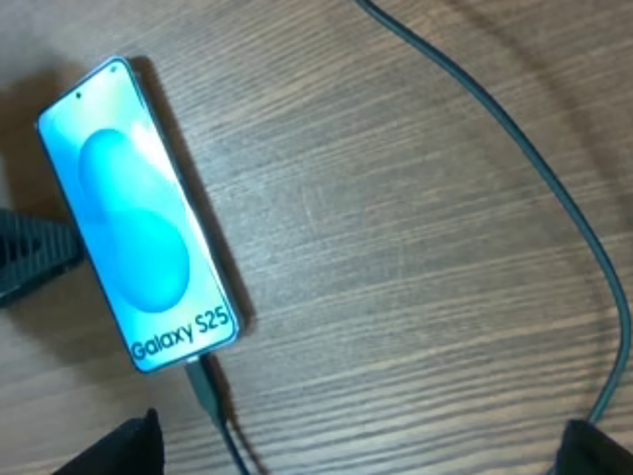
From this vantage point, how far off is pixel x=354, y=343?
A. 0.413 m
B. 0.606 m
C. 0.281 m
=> C.
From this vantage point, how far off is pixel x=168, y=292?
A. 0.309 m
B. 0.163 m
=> A.
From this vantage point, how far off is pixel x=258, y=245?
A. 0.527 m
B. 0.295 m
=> B.
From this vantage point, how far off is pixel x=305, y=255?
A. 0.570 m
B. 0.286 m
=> B.
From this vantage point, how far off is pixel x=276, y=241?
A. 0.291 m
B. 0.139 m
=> A.
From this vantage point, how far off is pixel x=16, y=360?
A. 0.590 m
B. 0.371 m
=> B.
